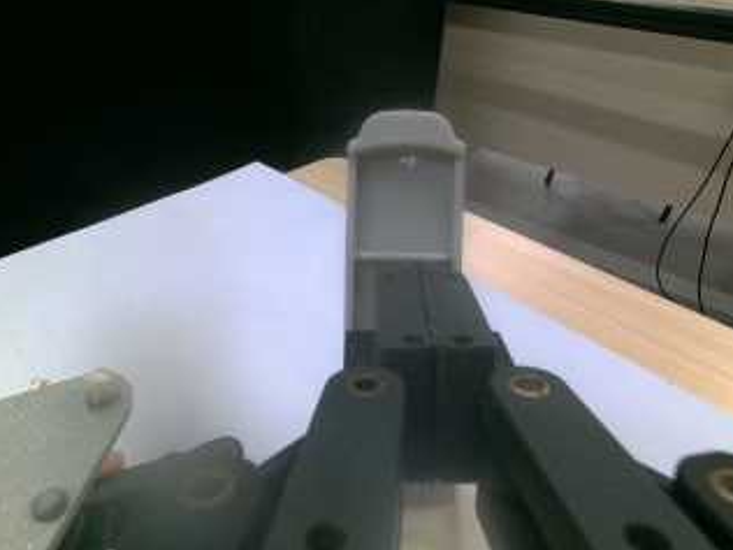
Determine whether point (x=509, y=165) is located at a distance greater than 90 centimeters from the camera.
A. Yes
B. No
A
Determine whether point (x=488, y=244) is located at a distance greater than 90 centimeters from the camera.
A. No
B. Yes
A
Determine whether point (x=641, y=326) is located at a distance greater than 50 centimeters from the camera.
A. Yes
B. No
B
